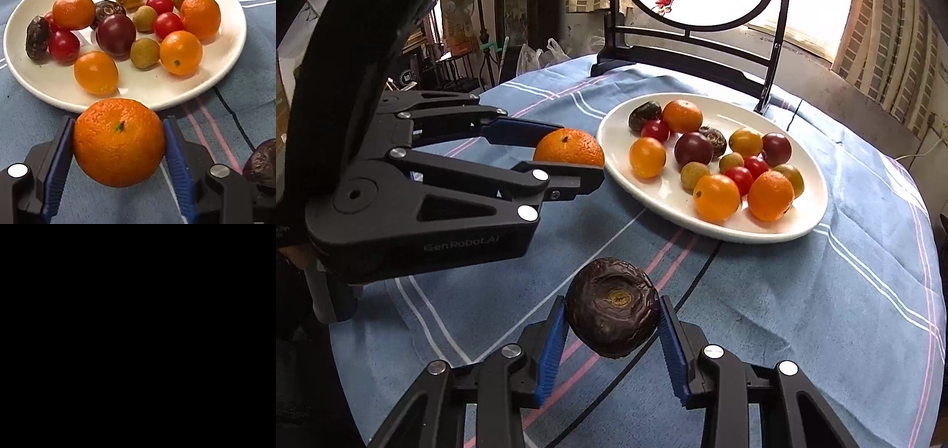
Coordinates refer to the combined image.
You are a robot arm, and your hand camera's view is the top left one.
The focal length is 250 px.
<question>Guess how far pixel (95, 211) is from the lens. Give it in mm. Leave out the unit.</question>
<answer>167</answer>
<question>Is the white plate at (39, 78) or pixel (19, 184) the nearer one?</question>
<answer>pixel (19, 184)</answer>
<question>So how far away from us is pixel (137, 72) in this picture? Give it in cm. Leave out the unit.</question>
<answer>22.8</answer>
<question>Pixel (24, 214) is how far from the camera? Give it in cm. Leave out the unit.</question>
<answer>6.8</answer>
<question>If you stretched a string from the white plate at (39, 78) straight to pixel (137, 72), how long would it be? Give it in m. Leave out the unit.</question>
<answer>0.091</answer>
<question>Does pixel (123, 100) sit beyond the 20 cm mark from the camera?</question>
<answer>no</answer>
